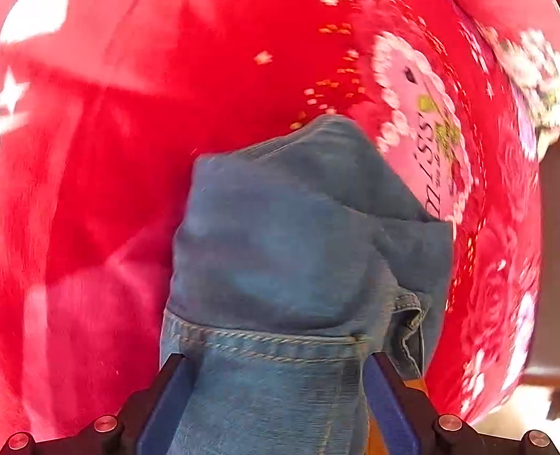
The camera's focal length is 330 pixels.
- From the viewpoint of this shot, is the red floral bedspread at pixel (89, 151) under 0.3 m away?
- Yes
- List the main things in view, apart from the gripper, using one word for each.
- jeans, bedspread
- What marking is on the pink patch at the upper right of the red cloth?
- printed lettering with a scalloped pale border
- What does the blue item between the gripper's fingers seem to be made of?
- It seems to be made of denim fabric.
